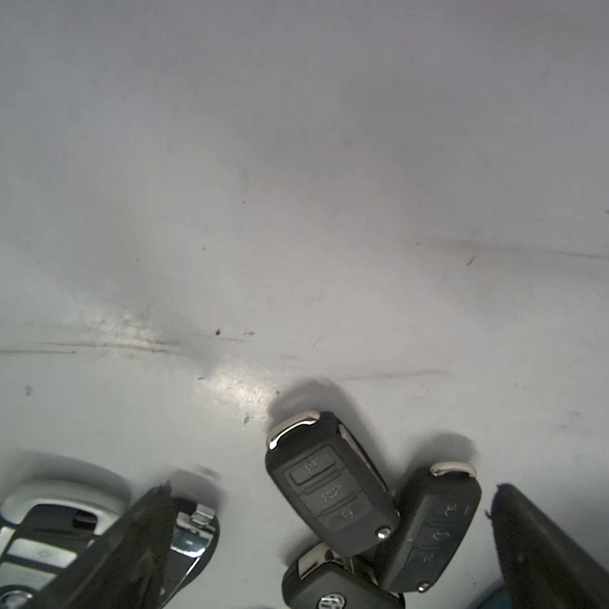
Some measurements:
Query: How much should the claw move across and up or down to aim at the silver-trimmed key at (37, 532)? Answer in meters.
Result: I'd say 0.100 m left and 0.034 m down.
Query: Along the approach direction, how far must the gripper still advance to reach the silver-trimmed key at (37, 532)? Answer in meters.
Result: Roughly 0.011 m.
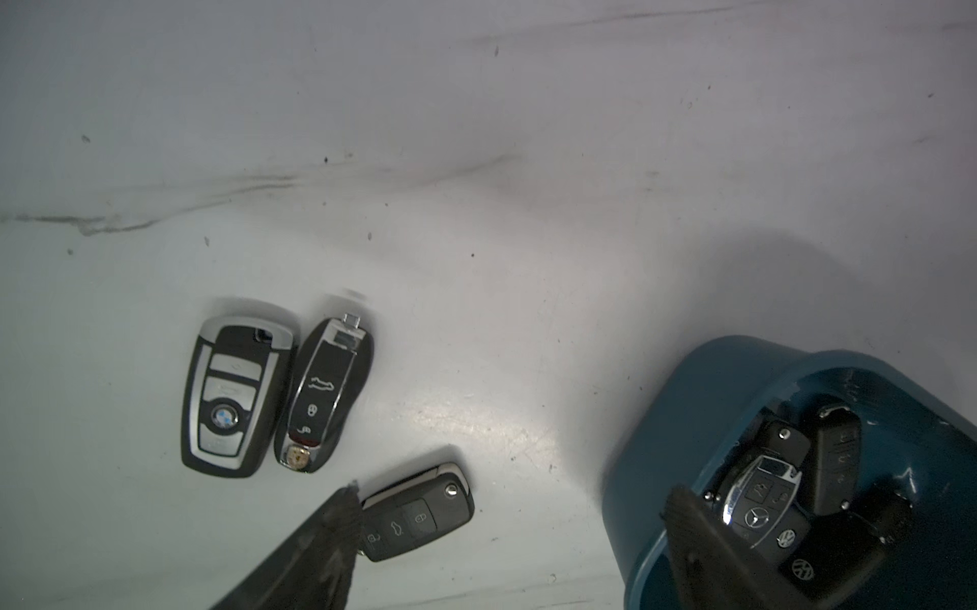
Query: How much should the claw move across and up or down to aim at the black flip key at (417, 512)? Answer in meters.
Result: I'd say 0.044 m left and 0.087 m down.
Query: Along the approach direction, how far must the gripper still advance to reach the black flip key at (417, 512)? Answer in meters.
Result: Roughly 0.054 m.
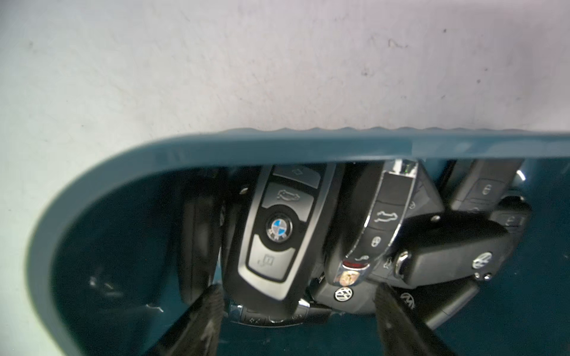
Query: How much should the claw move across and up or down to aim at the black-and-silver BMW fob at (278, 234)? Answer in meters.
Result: I'd say 0.005 m left and 0.034 m up.
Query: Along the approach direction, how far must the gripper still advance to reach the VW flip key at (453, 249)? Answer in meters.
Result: Roughly 0.017 m.
